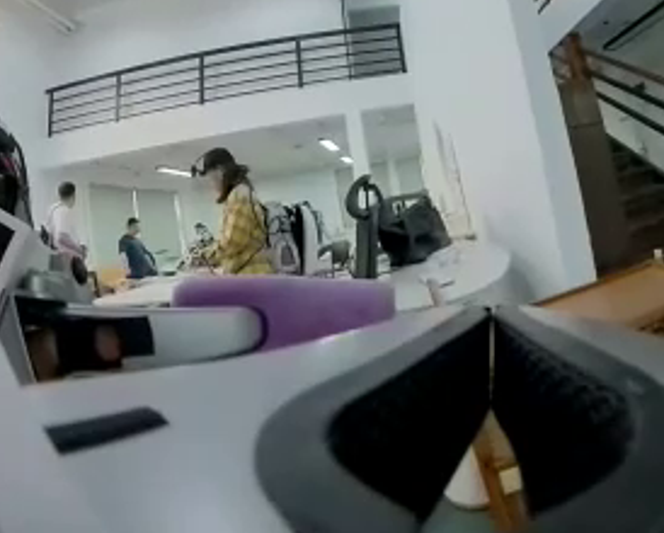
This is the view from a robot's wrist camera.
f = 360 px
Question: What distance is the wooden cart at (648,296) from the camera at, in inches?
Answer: It's roughly 26.4 inches from the lens.

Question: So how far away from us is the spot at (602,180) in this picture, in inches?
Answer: That's 33.7 inches.

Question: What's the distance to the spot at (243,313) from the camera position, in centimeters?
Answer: Roughly 21.8 centimeters.

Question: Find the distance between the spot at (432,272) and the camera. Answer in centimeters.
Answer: About 125.0 centimeters.

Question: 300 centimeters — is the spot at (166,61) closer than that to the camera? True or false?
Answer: false

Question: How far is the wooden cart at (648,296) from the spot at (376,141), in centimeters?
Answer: About 493.3 centimeters apart.

